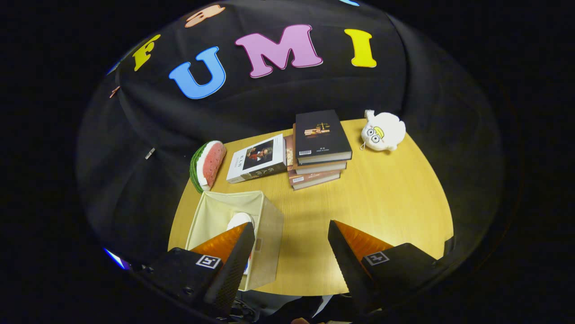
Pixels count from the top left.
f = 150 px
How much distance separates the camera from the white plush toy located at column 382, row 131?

about 0.462 metres

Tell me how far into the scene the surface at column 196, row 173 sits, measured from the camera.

about 0.545 metres

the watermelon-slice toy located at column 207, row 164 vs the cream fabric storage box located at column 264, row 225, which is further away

the watermelon-slice toy

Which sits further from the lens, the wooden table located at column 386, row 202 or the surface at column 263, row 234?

the wooden table located at column 386, row 202

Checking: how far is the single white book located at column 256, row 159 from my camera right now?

about 0.562 metres

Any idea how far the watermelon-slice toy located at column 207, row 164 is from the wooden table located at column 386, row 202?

about 0.709 metres

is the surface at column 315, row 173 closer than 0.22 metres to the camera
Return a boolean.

false

